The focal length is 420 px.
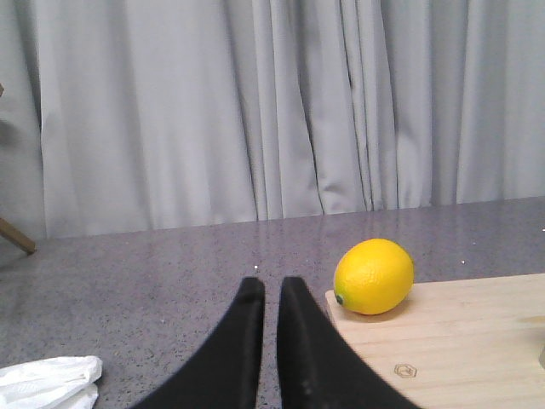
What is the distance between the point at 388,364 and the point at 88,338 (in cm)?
29.9

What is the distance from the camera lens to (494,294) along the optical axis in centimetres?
43.5

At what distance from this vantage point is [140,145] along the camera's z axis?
745 millimetres

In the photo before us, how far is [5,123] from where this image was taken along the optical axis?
0.685m

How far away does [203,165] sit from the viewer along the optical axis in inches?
29.10

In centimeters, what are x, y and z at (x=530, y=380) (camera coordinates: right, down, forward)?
(19.0, 14.3, 31.3)

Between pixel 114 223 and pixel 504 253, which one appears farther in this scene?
pixel 114 223

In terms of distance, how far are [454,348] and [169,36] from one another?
612 mm

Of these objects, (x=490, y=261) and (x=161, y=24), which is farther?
(x=161, y=24)

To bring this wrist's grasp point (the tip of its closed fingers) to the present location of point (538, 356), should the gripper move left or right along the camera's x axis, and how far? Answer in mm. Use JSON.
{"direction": "right", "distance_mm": 212}

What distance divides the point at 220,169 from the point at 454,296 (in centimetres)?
44.2

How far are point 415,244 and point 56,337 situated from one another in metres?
0.478

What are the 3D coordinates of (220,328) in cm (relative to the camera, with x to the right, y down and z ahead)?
(-1.0, 2.8, 8.5)

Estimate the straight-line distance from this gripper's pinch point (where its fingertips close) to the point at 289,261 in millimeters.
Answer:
481

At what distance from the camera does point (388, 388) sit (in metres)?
0.067

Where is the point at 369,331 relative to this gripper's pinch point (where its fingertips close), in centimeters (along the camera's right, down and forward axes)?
(8.7, 9.8, 26.6)

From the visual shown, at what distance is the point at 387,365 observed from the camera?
1.112ft

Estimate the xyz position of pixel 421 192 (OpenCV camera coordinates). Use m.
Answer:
(0.278, 0.011, 0.787)

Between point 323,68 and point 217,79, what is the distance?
182mm

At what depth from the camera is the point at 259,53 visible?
69.2 cm

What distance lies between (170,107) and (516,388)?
62.6 centimetres

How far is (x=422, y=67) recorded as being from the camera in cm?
72.9

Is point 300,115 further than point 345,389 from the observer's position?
Yes

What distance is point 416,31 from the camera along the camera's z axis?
717mm

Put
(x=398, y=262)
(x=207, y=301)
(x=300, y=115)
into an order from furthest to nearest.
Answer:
1. (x=300, y=115)
2. (x=207, y=301)
3. (x=398, y=262)

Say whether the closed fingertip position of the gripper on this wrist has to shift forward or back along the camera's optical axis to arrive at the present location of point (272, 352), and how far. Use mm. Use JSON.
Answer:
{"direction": "forward", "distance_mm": 277}

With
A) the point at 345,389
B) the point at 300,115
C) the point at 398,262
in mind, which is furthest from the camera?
the point at 300,115
